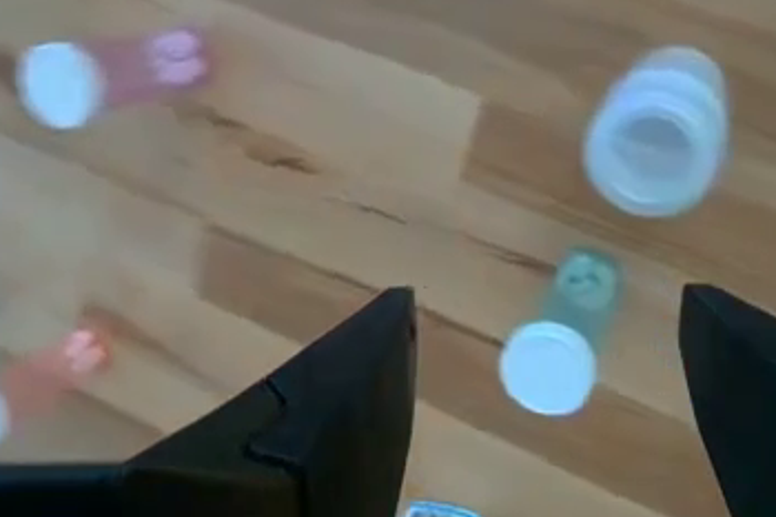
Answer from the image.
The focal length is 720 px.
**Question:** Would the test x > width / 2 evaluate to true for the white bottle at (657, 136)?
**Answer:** Yes.

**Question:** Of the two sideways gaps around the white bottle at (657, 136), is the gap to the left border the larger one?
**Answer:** Yes.

